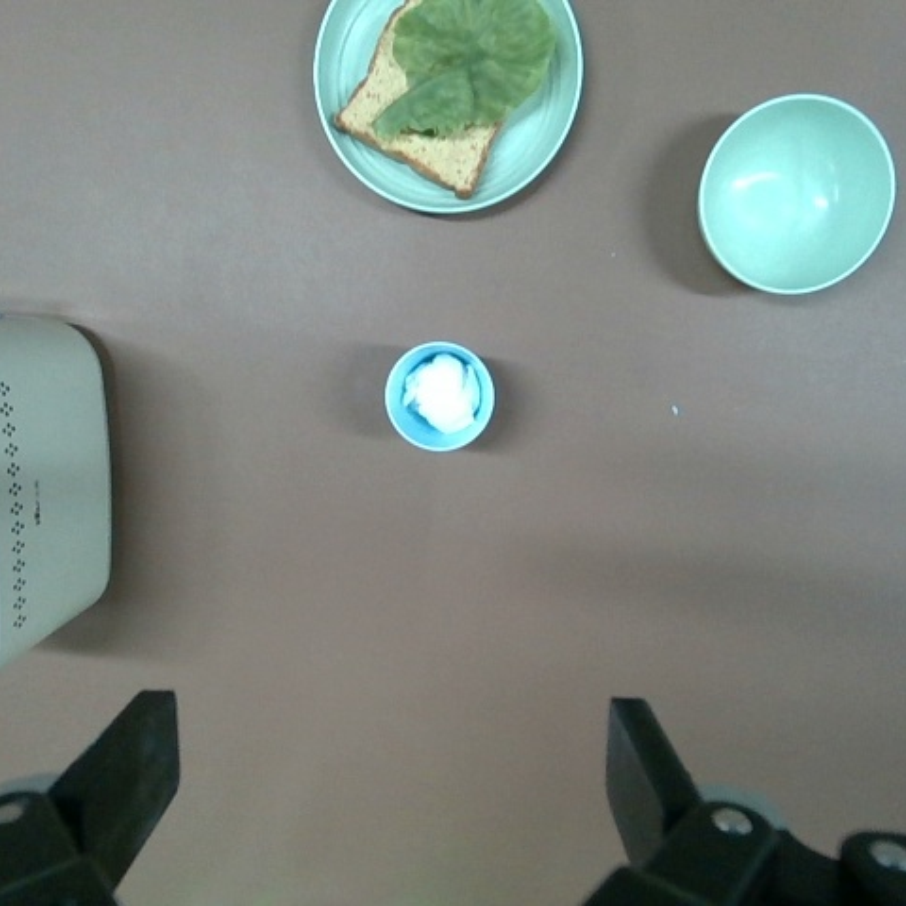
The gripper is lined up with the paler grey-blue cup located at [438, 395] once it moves 1 cm right and 8 cm up.
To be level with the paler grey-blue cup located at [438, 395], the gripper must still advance 40 cm.
